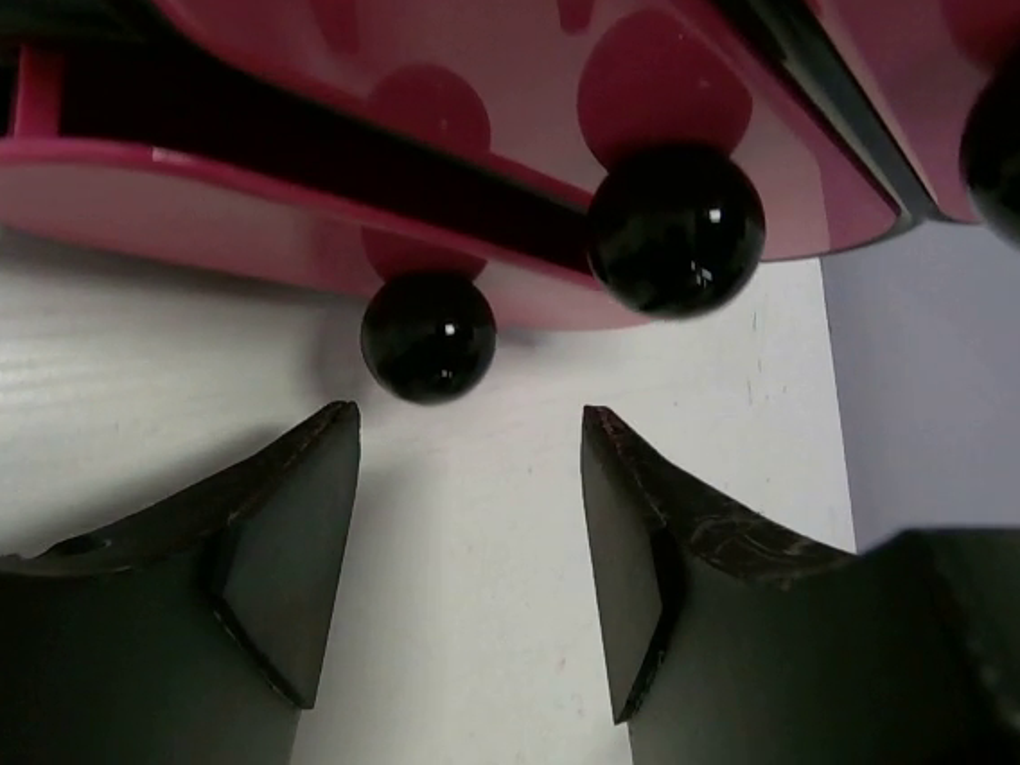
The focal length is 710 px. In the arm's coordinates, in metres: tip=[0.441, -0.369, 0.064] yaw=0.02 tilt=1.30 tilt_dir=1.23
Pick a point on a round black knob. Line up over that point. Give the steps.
Round black knob: pixel (676, 221)
Spot straight below the gripper: (326, 433)
Error right in the picture ≈ -0.013 m (measured in the arm's xy plane; from this camera angle, the point appears right of the landing spot)
Error up in the picture ≈ 0.026 m
Picture right, in the arm's axes = (cos(yaw), sin(yaw)) = (cos(0.02), sin(0.02)) = (1.000, 0.020)
Picture up, in the arm's axes = (-sin(yaw), cos(yaw)) = (-0.020, 1.000)
Move = error right · picture right + error up · picture up = -0.013 · (1.000, 0.020) + 0.026 · (-0.020, 1.000) = (-0.014, 0.026) m
New position = tip + move = (0.441, -0.369) + (-0.014, 0.026) = (0.427, -0.343) m
Length of the move = √((-0.014)² + 0.026²) = 0.030 m
Lined up to begin with (within 0.02 m)? 0.030 ≥ 0.02, so no
